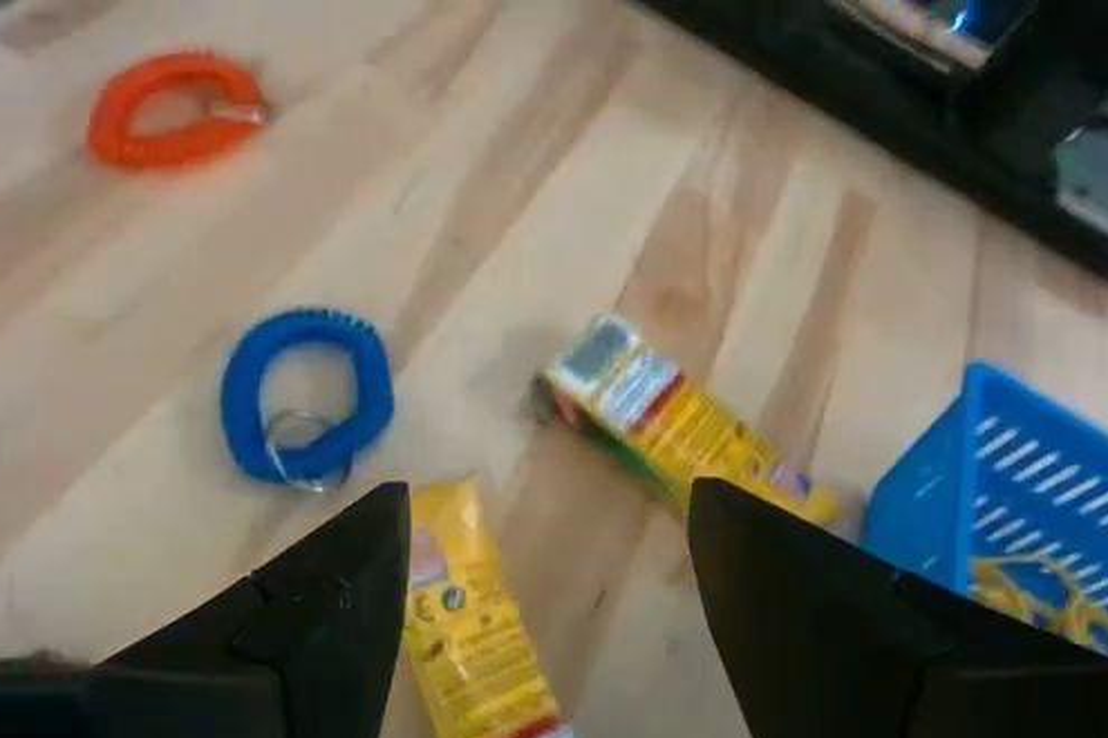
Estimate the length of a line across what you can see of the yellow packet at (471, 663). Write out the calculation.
Actual span ≈ 2.6 cm
Edges: (420, 685), (529, 639)
Span in pixels = √((529 - 420)² + (685 - 639)²) = 118 px
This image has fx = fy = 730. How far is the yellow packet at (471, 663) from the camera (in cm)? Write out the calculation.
Depth = focal length · actual span / span in pixels = 730 · 2.6 / 118 = 16.1 cm
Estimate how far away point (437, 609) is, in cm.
16.1
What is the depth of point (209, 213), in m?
0.23
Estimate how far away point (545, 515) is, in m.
0.21
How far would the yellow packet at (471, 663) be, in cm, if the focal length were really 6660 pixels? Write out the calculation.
Depth = focal length · actual span / span in pixels = 6660 · 2.6 / 118 = 146.7 cm
